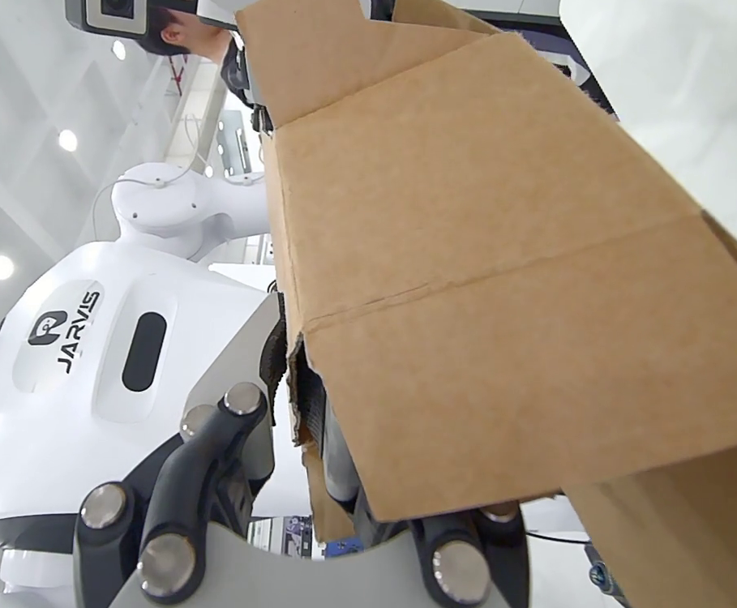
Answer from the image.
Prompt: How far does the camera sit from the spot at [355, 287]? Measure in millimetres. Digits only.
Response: 75

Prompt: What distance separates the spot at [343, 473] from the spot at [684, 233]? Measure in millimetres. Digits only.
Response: 75

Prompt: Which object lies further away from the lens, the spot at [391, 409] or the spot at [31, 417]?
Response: spot at [31, 417]

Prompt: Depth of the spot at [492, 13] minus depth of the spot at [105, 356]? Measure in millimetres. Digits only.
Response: 532

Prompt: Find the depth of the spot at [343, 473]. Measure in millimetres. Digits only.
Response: 75

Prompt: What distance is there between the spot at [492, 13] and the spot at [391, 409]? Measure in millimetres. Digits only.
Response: 997

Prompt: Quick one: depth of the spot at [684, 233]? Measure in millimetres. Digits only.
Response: 71

